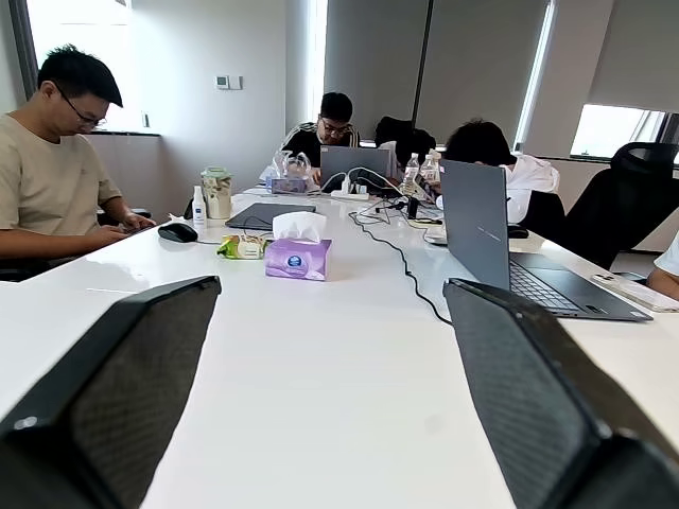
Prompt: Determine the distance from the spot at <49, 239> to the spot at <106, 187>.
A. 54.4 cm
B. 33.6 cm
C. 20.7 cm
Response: B.

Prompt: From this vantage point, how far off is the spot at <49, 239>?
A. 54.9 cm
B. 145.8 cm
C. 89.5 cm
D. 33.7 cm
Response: C.

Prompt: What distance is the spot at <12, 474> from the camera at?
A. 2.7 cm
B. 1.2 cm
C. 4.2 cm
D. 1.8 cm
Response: C.

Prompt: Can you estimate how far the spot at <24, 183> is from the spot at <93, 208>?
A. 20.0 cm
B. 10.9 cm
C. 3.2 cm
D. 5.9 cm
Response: A.

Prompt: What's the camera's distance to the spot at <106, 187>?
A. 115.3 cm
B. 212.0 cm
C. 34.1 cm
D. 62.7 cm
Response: A.

